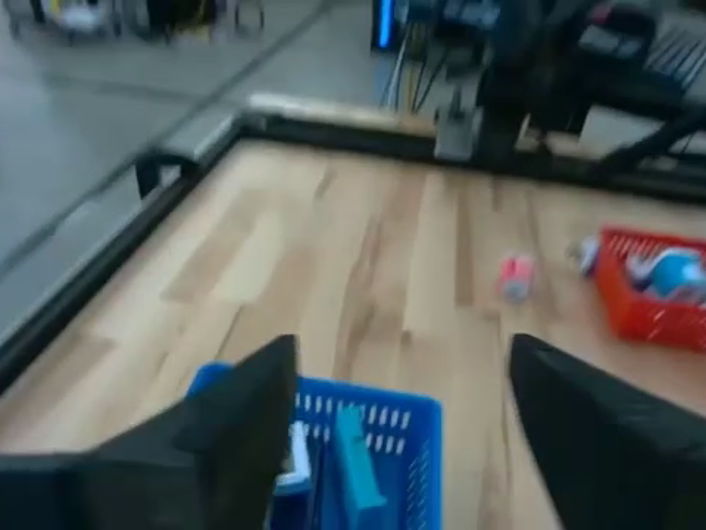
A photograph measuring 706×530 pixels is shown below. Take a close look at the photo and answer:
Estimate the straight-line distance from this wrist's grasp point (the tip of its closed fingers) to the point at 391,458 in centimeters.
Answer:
23.4

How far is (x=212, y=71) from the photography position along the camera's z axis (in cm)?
329.2

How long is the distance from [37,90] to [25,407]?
10.545 feet

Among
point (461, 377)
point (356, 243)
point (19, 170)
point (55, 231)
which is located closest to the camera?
point (461, 377)

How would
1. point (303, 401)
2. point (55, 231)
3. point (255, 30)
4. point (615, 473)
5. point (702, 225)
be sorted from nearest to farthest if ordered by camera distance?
point (615, 473), point (303, 401), point (702, 225), point (55, 231), point (255, 30)

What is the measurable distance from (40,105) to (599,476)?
3334 millimetres

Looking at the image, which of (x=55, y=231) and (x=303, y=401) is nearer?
(x=303, y=401)

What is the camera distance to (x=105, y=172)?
2.191 meters

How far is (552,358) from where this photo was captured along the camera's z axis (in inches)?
3.51

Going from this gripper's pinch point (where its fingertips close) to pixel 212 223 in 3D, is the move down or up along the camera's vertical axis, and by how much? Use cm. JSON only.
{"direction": "up", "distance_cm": 6.6}

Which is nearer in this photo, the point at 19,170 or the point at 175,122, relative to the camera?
the point at 19,170

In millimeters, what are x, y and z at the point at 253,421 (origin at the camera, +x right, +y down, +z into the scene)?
(-15, 24, 74)

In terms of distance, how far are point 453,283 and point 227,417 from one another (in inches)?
16.55

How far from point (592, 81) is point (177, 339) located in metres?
0.821

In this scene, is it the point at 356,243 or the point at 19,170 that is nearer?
the point at 356,243

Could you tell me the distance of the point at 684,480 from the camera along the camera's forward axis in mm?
56

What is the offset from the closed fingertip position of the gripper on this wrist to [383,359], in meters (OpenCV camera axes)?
(0.012, 0.058, 0.281)

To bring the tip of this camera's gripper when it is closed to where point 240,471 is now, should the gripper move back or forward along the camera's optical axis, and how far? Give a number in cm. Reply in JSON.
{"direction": "back", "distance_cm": 4.1}

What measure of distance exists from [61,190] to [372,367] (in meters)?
2.140

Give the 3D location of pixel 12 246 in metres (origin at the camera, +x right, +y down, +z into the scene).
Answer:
(-1.243, -0.067, 1.749)

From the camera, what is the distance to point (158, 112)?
273.8 cm

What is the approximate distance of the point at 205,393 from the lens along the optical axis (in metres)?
0.075

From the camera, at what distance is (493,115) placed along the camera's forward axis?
0.620 meters

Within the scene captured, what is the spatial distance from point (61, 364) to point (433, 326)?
30.1cm

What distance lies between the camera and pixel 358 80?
3.334m

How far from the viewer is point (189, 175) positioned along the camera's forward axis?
572 mm

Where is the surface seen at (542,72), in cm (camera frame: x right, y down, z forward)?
(22.7, -23.0, 56.5)
